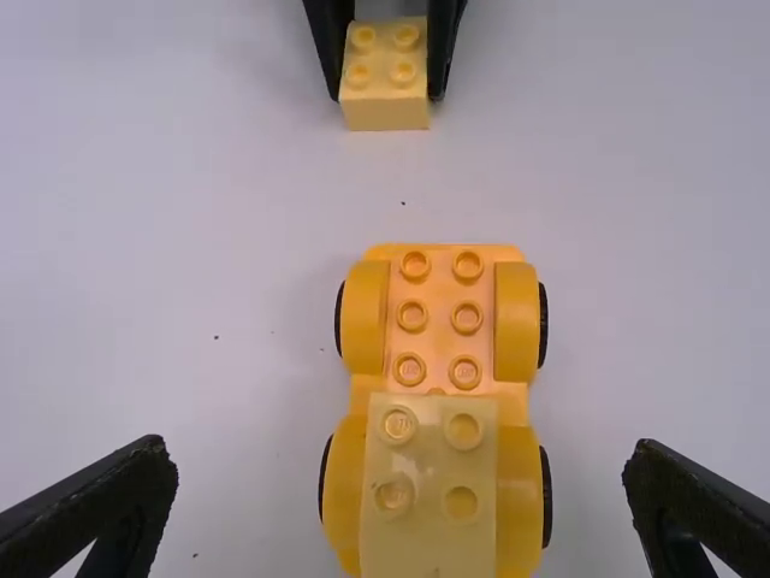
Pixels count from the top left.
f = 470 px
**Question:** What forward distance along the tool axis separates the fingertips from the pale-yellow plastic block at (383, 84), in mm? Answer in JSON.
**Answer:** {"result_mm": 118}

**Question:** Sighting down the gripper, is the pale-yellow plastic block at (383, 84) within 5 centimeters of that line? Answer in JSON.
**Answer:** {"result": false}

